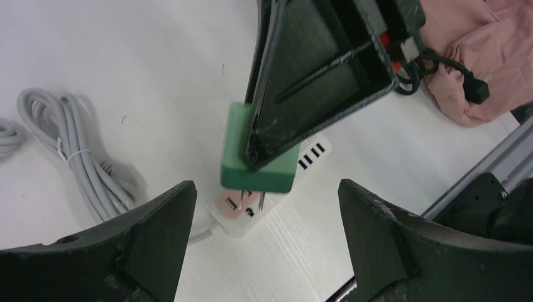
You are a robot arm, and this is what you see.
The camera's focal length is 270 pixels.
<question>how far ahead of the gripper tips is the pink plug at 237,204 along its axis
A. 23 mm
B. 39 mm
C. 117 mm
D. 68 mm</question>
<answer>B</answer>
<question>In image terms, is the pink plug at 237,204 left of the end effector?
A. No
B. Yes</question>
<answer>B</answer>
